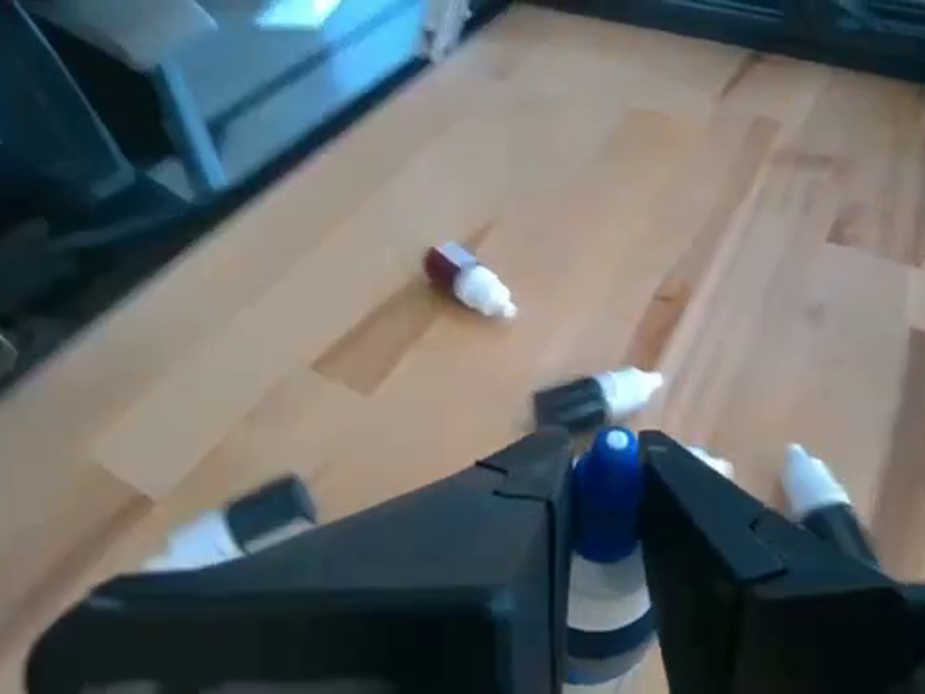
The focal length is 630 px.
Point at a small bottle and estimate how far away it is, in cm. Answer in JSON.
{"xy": [453, 268], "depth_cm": 26.6}
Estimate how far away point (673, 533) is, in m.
0.078
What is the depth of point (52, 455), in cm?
22.8
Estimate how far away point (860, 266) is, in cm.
28.8
